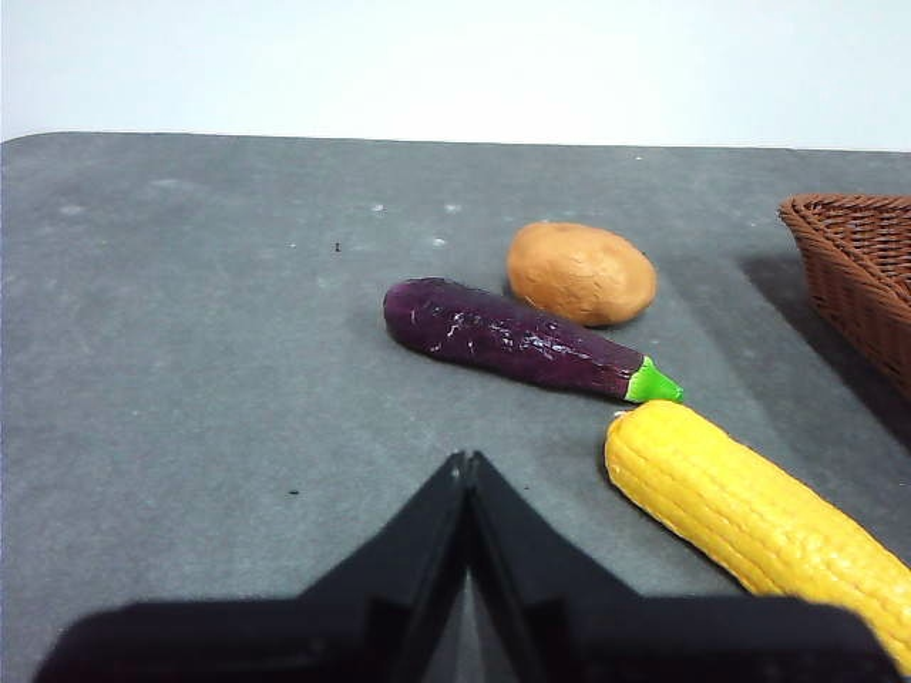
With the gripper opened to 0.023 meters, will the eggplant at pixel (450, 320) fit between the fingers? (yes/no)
no
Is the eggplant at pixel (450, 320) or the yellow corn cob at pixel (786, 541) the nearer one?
the yellow corn cob
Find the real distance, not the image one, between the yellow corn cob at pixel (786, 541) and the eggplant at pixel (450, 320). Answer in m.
It's about 0.188 meters.
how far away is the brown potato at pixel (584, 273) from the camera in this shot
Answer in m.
The depth is 0.375 meters.
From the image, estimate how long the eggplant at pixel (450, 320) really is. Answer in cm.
It's about 16.9 centimeters long.
